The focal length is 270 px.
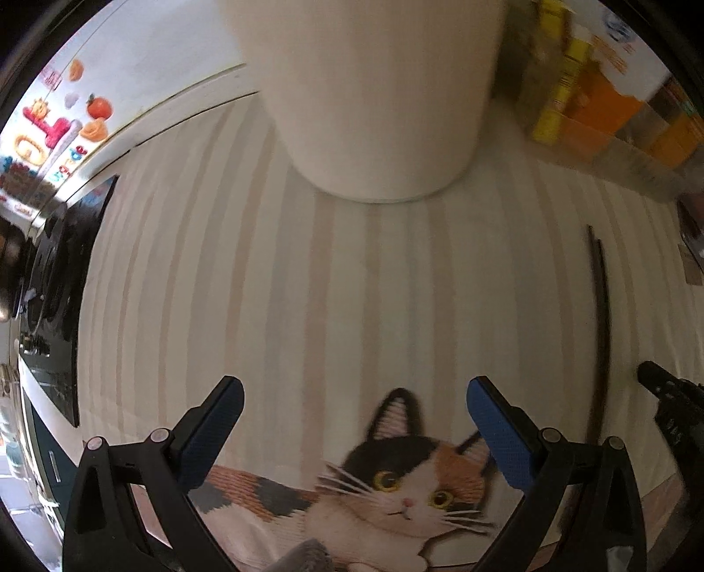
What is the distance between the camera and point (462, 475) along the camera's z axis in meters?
0.16

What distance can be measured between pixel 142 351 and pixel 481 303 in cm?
33.4

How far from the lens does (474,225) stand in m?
0.21

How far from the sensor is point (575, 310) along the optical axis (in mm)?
181

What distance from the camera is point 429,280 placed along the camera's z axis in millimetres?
201

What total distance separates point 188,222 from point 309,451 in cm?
24.4

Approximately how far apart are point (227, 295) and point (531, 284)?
0.835ft

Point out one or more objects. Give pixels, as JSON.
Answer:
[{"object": "white utensil holder", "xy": [378, 101]}]

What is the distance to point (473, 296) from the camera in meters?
0.20

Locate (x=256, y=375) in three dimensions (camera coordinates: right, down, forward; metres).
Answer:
(-0.080, 0.064, 0.195)

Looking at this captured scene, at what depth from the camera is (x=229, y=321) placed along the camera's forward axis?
8.21 inches

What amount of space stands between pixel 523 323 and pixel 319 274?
0.17 metres

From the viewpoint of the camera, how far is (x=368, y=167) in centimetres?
18.1

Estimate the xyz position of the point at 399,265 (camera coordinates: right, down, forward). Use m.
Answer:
(0.030, -0.021, 0.205)

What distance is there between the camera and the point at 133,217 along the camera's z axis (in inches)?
10.05

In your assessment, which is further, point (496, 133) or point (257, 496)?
point (496, 133)

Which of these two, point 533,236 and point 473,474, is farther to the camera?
point 533,236
